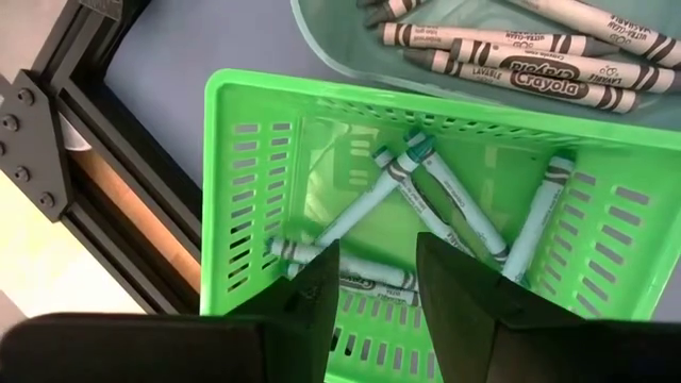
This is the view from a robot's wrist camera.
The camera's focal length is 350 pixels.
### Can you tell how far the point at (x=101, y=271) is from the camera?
The point at (x=101, y=271) sits about 230 millimeters away.

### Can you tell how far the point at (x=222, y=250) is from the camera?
The point at (x=222, y=250) sits about 140 millimeters away.

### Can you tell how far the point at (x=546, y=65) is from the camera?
The point at (x=546, y=65) sits about 131 millimeters away.

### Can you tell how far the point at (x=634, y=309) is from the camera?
The point at (x=634, y=309) sits about 105 millimeters away.

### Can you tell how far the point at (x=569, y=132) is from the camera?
The point at (x=569, y=132) sits about 95 millimeters away.

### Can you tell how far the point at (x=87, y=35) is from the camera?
The point at (x=87, y=35) sits about 170 millimeters away.

